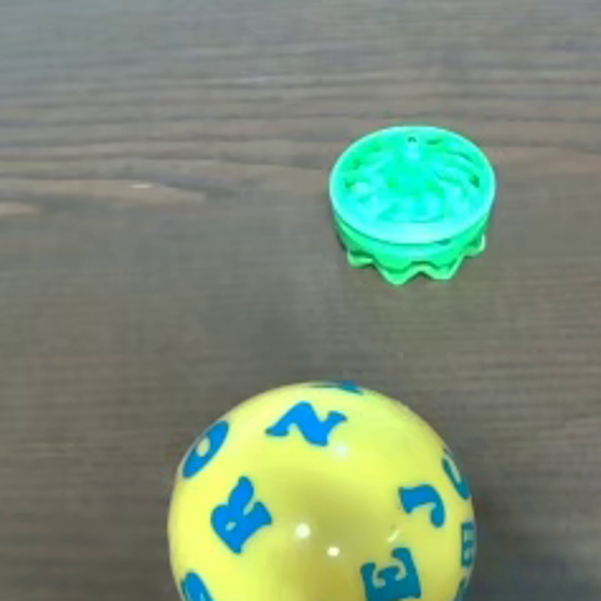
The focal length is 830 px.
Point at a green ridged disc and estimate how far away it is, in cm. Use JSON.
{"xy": [409, 204], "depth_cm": 25.6}
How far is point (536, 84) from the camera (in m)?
0.321
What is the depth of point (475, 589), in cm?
20.8
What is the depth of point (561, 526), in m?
0.216
